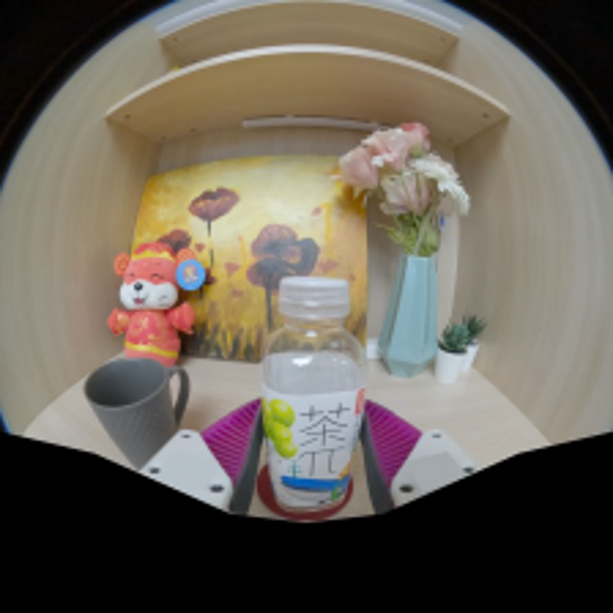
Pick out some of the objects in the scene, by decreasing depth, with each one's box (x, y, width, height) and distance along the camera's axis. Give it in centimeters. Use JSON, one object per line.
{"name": "yellow flower painting", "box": [134, 156, 233, 205], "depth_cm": 40.8}
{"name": "small potted succulent", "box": [462, 315, 25, 57], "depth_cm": 36.3}
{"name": "small potted succulent", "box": [435, 323, 36, 60], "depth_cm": 34.8}
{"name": "light blue vase", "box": [378, 255, 60, 123], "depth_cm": 34.7}
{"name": "red plush toy", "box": [107, 244, 98, 123], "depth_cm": 32.7}
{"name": "pink flower bouquet", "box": [339, 123, 132, 134], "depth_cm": 29.9}
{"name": "gray mug", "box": [85, 358, 104, 110], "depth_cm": 17.6}

